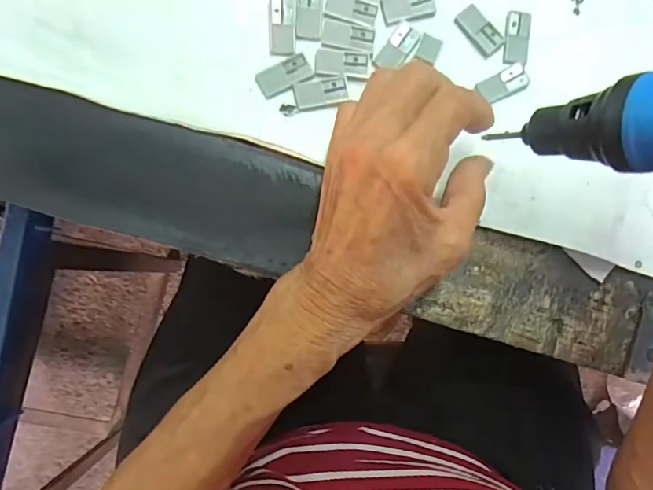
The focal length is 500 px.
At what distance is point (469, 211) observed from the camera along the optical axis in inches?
8.81

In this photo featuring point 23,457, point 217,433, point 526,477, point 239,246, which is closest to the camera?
point 217,433

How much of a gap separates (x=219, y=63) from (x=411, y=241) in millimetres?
140

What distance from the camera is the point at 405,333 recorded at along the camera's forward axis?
1.526 feet

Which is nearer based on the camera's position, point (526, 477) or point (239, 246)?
point (239, 246)

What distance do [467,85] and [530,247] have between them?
9.4 cm

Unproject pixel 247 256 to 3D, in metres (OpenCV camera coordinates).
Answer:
(-0.038, 0.007, 0.253)

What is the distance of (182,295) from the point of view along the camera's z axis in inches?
16.59

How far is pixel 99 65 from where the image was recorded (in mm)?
261

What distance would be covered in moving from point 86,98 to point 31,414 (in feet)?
2.468

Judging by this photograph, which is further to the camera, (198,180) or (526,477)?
(526,477)

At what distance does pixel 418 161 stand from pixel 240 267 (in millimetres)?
109

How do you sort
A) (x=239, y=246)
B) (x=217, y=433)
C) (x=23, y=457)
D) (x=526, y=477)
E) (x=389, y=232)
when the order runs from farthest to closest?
(x=23, y=457) > (x=526, y=477) > (x=239, y=246) > (x=217, y=433) > (x=389, y=232)

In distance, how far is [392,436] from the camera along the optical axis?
0.322 meters

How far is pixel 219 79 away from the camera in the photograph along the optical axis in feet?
0.876

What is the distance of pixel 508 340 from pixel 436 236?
0.324ft

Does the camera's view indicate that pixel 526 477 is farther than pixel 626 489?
Yes

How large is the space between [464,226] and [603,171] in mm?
109

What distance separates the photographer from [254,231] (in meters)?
0.255

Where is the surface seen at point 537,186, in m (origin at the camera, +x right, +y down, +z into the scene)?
(0.115, -0.032, 0.267)

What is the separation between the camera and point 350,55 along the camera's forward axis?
273mm

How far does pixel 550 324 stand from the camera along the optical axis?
0.885 feet

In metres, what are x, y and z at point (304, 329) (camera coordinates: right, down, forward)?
(-0.009, 0.036, 0.215)
